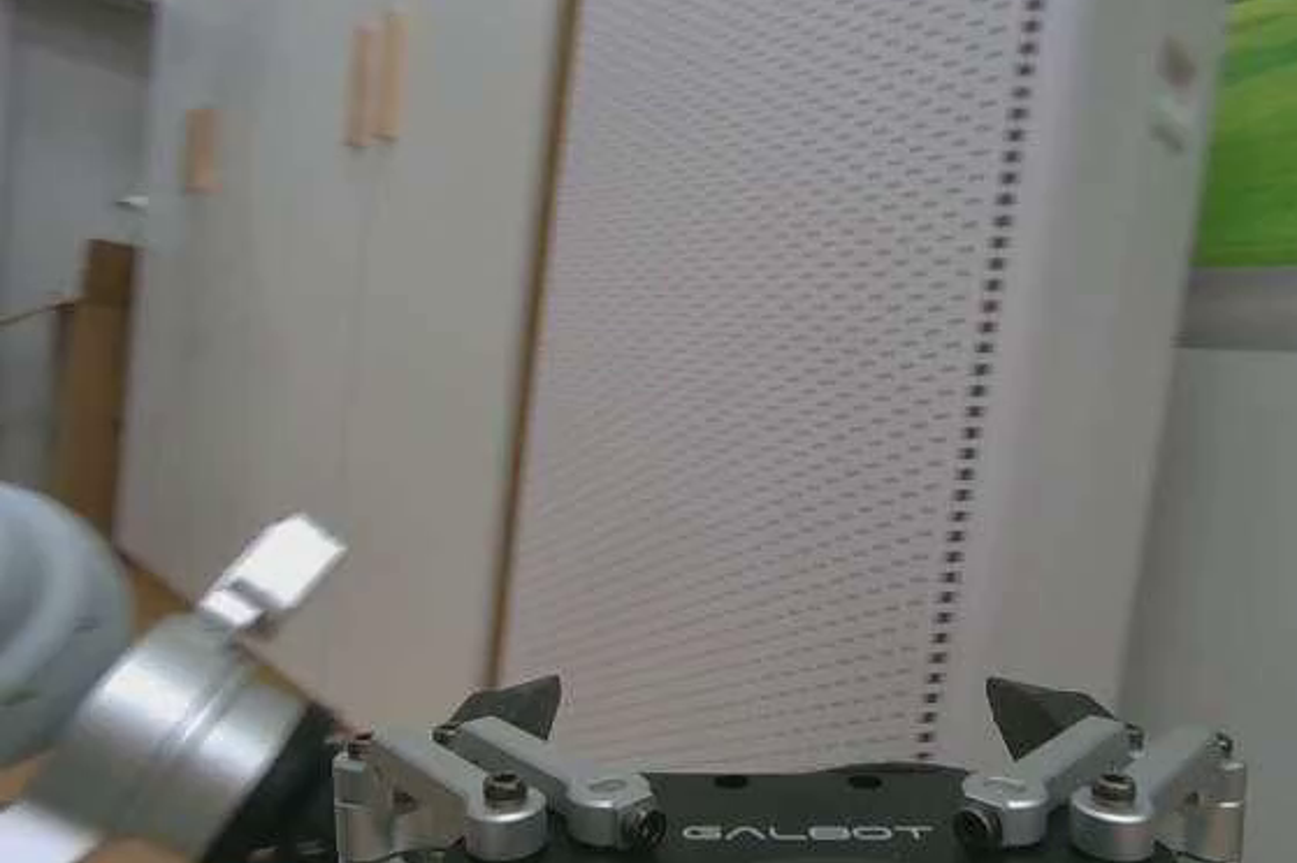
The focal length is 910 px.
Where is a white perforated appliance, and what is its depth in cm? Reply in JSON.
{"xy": [885, 165], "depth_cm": 62.2}
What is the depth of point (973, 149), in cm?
57.6
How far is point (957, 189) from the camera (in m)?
0.584
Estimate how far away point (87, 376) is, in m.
2.088
